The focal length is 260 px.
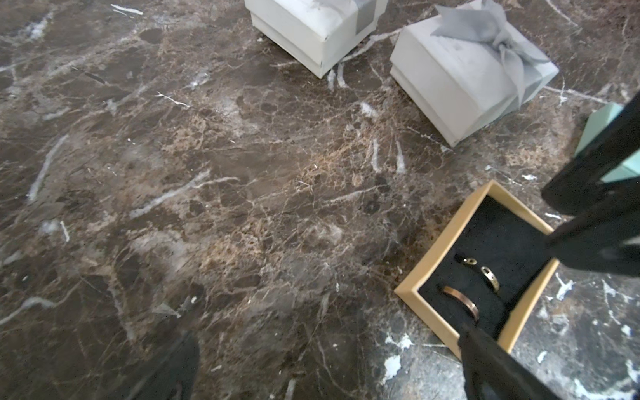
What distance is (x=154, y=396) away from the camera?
7.4 cm

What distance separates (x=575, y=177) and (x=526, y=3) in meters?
0.247

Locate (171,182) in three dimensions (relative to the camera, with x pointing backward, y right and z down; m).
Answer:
(-0.158, -0.088, -0.010)

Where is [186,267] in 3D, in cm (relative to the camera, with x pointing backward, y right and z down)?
(-14.2, -7.1, 3.3)

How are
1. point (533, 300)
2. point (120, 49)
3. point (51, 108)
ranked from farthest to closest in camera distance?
point (120, 49)
point (51, 108)
point (533, 300)

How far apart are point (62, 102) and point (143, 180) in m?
0.080

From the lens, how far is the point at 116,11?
0.671 feet

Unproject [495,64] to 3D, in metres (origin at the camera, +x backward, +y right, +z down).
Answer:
(-0.153, 0.106, -0.077)

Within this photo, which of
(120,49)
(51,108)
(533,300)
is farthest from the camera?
(120,49)

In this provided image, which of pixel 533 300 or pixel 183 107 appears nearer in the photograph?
pixel 533 300

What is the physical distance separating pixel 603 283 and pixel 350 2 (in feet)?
0.735

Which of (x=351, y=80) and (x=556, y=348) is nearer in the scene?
(x=556, y=348)

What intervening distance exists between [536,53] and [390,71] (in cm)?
8.8

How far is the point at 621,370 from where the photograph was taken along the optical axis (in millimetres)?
135

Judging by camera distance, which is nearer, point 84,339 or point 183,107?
point 84,339

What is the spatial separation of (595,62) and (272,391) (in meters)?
0.342

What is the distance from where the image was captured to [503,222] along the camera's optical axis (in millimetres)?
138

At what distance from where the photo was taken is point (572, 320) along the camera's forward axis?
0.143 metres

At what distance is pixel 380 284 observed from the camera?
0.144 metres

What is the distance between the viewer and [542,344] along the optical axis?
138mm

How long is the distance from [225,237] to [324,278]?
0.193 ft

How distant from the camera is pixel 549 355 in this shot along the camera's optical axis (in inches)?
5.35

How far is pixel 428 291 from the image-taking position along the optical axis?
12.6 centimetres
